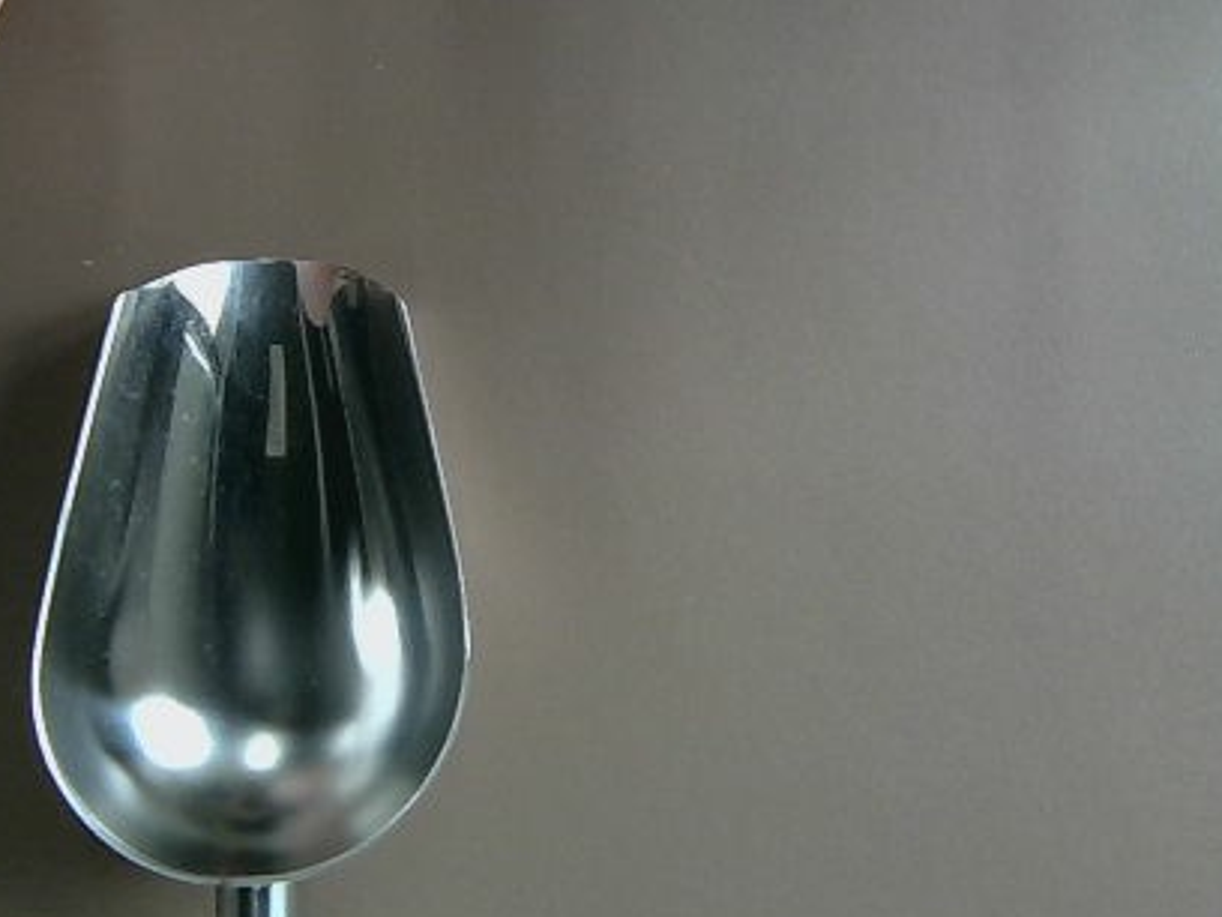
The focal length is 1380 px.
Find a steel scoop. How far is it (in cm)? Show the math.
Position in the image: (253, 594)
Edge pixels: (33, 633), (459, 719)
Apparent size = √((459 - 33)² + (719 - 633)²) = 435 px
Real size ≈ 10.0 cm
Distance from the camera = focal length · real size / apparent size = 1380 · 10.0 / 435 = 31.7 cm
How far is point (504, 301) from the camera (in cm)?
36.6
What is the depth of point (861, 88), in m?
0.38
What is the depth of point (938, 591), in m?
0.37
